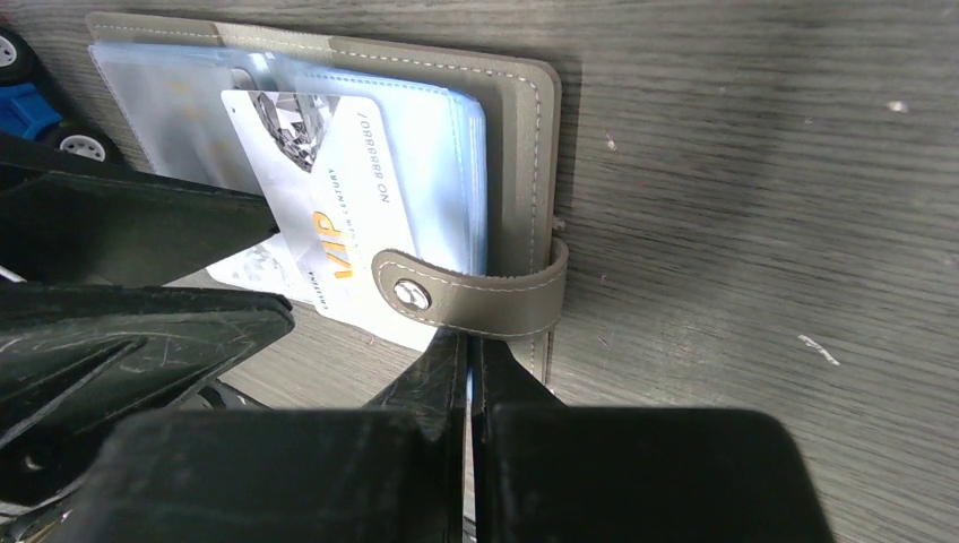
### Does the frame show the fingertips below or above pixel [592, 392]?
above

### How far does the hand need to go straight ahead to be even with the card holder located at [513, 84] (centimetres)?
0.9 cm

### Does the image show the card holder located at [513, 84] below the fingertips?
no

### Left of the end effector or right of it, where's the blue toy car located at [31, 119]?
left

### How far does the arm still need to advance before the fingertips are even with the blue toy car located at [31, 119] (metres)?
0.094 m

